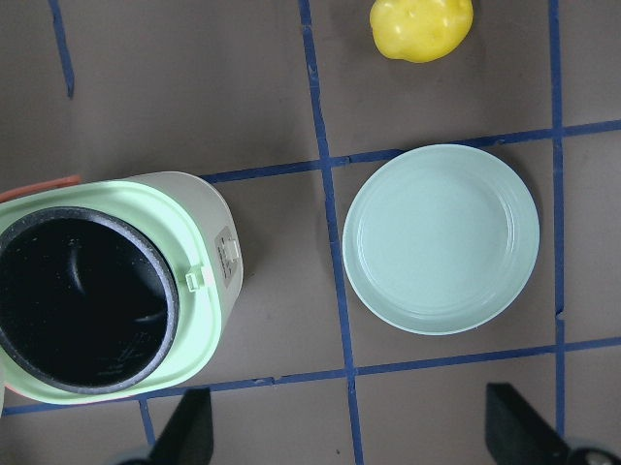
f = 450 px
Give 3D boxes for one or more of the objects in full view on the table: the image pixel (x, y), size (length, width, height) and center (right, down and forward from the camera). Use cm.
1. white plate: [441, 239], [20.0, 20.0, 1.9], [13.9, 1.0, 47.7] cm

